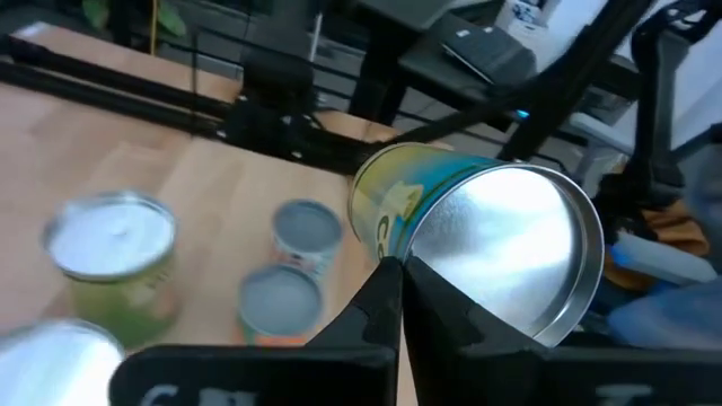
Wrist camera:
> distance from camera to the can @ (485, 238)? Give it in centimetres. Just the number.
13.2
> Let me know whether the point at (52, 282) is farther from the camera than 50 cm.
No.
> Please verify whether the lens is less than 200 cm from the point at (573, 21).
No.
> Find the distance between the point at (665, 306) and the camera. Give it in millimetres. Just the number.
856
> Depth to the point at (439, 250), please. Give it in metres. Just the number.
0.133
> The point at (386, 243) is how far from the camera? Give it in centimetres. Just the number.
12.5
